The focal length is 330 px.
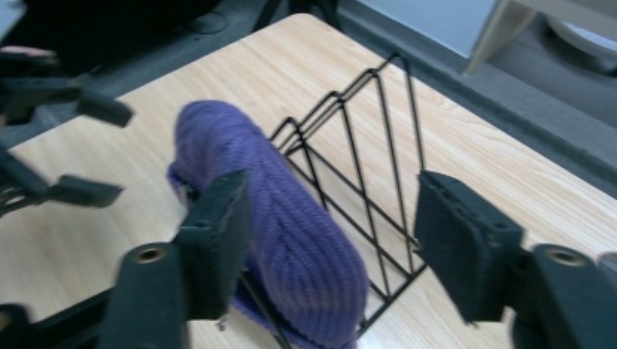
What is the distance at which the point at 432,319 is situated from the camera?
282mm

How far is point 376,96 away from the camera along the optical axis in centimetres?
44.1

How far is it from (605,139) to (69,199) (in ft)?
5.202

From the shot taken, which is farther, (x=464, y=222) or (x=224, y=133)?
(x=224, y=133)

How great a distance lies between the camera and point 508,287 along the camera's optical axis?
2.75 inches

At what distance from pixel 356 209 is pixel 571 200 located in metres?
0.238

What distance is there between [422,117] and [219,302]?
0.401 metres

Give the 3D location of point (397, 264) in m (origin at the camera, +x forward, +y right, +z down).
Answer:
(0.305, 0.083, 0.085)

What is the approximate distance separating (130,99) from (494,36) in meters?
1.383

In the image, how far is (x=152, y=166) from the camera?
36.9 cm

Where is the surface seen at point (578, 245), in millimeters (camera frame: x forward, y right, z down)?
(325, 271, 71)

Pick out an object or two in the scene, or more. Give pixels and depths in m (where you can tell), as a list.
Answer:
- rack (362, 143)
- beanie (288, 218): 0.156 m

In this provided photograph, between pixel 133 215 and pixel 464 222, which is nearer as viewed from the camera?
pixel 464 222

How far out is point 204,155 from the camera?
0.575ft

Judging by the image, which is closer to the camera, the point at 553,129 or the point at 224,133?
the point at 224,133

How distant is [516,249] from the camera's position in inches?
2.68

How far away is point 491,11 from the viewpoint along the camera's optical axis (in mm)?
1175

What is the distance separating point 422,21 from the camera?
4.575ft
